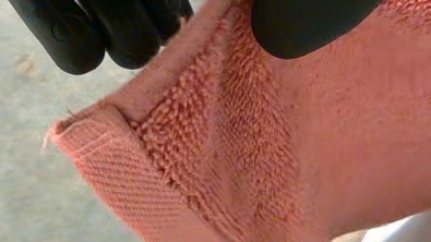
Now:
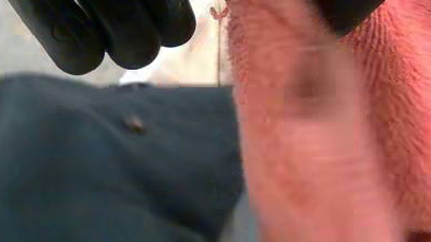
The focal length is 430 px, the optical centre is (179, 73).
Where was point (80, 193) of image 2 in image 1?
out of view
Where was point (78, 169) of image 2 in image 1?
out of view
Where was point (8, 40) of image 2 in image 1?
[102, 219]
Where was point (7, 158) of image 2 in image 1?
out of view
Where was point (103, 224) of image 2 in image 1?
out of view
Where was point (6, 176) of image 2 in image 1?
out of view
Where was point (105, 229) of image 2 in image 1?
out of view
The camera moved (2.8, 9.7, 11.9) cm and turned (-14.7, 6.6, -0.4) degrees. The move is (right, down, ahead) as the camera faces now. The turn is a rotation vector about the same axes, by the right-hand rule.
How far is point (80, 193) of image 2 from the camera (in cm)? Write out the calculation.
Match in image 1: out of view, so can't triangulate
Estimated depth ≈ 18.5 cm
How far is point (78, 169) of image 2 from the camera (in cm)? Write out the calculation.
Match in image 1: out of view, so can't triangulate
Estimated depth ≈ 19.6 cm
